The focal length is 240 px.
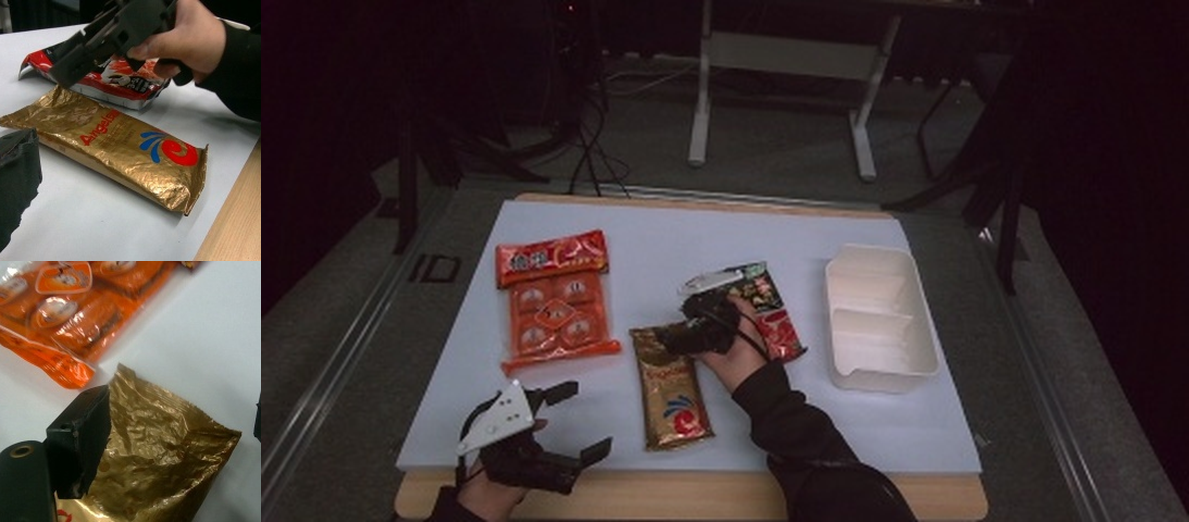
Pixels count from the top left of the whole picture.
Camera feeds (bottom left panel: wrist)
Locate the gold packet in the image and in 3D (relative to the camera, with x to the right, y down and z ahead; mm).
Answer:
(157, 451), at (15, 33, 128)

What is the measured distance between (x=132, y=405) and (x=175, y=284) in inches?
5.73

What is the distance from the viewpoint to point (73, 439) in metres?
0.069

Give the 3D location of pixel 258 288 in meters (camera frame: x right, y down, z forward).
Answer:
(0.119, -0.096, 0.206)

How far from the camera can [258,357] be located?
171mm

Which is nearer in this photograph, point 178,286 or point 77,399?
point 77,399

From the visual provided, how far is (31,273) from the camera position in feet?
0.803

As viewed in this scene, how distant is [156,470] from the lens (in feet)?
0.399

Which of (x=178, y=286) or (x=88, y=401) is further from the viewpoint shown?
(x=178, y=286)

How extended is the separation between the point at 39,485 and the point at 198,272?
24.2 centimetres

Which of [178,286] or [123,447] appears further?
[178,286]

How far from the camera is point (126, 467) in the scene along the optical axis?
0.412ft

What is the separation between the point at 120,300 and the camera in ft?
0.696

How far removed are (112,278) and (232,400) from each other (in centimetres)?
15.5

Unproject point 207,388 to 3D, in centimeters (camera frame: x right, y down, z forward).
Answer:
(5.6, -0.2, 16.7)

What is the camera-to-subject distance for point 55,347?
7.49 inches

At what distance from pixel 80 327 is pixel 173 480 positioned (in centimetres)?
13.9

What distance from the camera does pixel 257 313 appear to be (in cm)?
19.2
